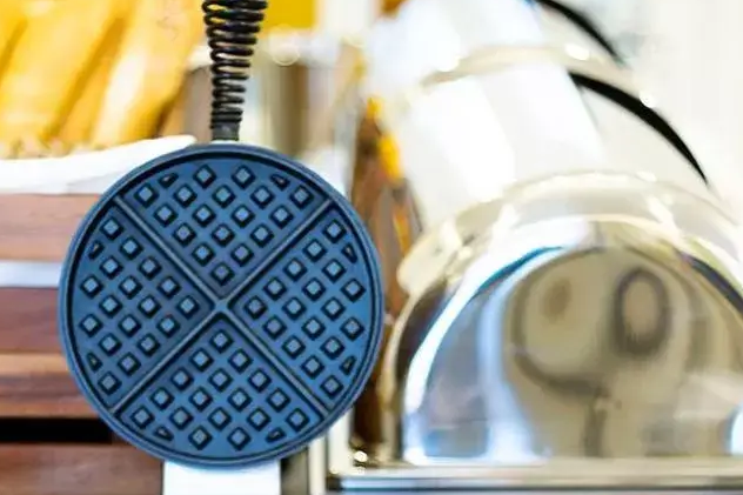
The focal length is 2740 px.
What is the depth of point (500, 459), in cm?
180.9
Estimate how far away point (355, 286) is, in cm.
163.6
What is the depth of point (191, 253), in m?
1.63
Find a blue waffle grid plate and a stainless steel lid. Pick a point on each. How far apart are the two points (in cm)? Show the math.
Blue waffle grid plate: pixel (220, 306), depth ≈ 163.9 cm
Stainless steel lid: pixel (593, 336), depth ≈ 178.0 cm
Difference across the image ≈ 23.8 cm
Depth difference = 178.0 - 163.9 = 14.1 cm
Total distance = √(difference across the image² + depth difference²) = √(23.8² + 14.1²) = 27.7 cm
